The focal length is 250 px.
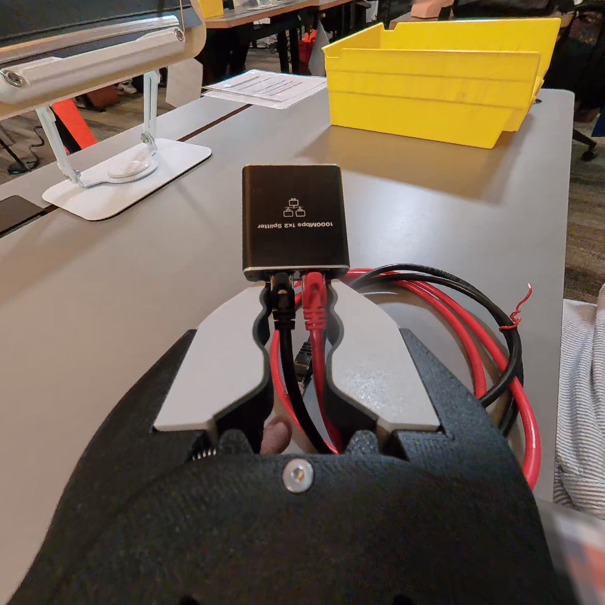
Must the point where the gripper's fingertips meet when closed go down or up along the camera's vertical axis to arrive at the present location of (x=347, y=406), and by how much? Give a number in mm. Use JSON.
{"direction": "down", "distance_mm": 37}

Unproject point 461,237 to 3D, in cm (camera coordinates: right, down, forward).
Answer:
(16.2, -6.6, 25.9)

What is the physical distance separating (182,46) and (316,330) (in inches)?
16.47

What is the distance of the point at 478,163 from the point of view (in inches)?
13.57

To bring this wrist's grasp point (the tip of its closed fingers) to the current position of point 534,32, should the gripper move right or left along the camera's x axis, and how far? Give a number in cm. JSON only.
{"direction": "right", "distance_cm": 35.5}

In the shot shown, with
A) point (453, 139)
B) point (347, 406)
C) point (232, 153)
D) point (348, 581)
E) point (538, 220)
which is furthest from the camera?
point (232, 153)

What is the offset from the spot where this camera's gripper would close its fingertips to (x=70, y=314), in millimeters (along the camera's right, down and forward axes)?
(-215, 21, 93)

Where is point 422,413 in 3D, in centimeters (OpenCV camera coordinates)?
(3.1, 2.9, 6.5)

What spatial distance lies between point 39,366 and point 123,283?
0.093 metres

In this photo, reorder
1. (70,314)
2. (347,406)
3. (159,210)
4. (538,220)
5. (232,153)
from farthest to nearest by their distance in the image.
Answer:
(232,153) → (159,210) → (538,220) → (70,314) → (347,406)

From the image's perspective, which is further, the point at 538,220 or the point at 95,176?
the point at 95,176

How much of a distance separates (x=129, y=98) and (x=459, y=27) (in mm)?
4594

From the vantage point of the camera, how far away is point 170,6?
1.014ft

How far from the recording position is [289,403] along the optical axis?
6.52 inches

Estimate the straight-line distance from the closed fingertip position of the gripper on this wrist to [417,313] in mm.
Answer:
117

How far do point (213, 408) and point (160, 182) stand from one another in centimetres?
41.5

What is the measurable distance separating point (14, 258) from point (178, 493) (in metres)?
0.409

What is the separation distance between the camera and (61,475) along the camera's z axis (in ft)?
0.515

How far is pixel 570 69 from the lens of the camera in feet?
4.201

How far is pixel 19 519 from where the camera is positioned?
145 millimetres

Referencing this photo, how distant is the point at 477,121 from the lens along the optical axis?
1.135 ft

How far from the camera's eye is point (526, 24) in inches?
15.19

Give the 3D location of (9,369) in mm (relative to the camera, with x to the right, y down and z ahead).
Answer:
(-238, 54, 206)

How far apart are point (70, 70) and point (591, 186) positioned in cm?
230.7

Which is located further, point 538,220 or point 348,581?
point 538,220

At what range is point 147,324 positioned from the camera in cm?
22.4

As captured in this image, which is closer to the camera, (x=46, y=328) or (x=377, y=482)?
(x=377, y=482)
